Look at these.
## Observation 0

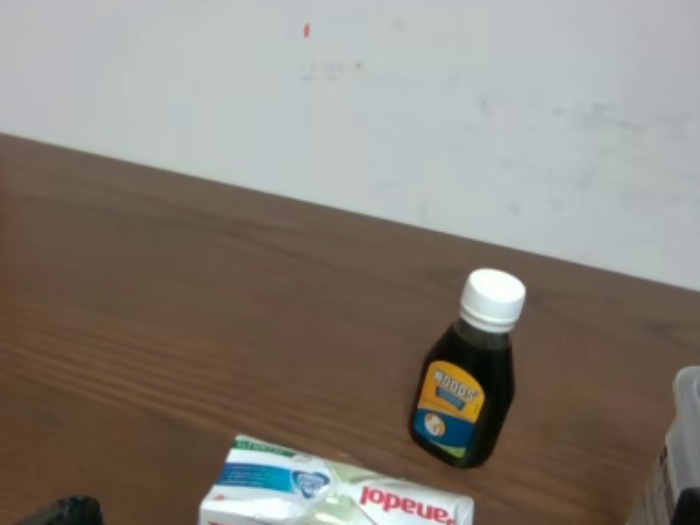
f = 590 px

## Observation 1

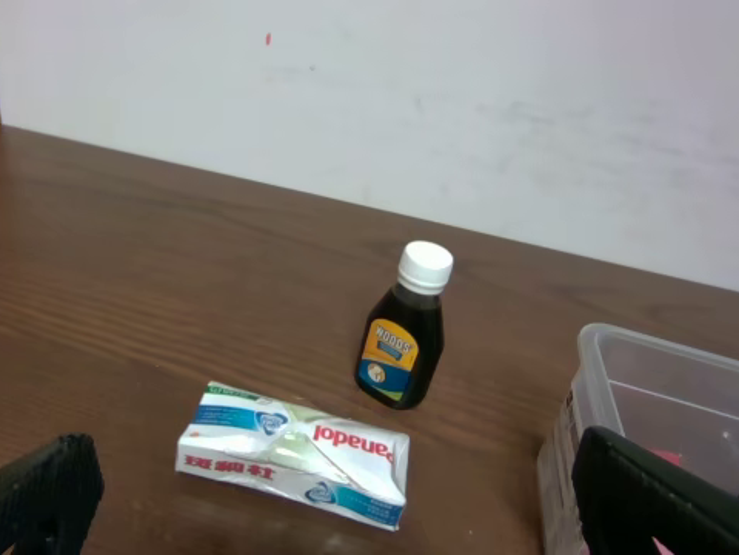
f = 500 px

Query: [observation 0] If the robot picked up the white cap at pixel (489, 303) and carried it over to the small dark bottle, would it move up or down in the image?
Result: Down
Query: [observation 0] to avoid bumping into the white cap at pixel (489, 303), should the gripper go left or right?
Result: Left
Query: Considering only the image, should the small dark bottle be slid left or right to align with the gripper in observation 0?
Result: Left
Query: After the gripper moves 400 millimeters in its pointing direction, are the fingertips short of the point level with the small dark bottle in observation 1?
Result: No
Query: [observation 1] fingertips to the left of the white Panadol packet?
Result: No
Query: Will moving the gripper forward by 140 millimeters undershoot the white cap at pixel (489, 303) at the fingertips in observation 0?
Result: Yes
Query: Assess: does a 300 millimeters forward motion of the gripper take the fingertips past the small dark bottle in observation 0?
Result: Yes
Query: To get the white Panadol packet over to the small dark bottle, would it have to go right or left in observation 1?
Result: Right
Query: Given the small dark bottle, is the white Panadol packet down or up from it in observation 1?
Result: Down
